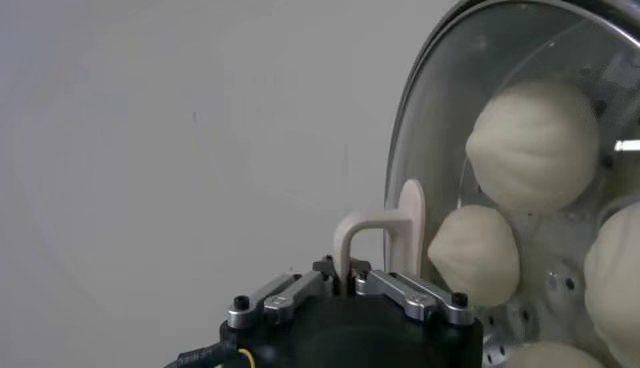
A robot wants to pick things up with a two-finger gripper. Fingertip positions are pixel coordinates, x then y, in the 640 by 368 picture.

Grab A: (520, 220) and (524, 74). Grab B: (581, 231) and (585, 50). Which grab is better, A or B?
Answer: A

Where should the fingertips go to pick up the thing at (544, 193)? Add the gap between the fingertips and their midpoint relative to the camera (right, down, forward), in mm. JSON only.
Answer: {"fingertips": [[528, 69], [531, 225]], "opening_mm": 90, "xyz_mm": [119, -22, 187]}

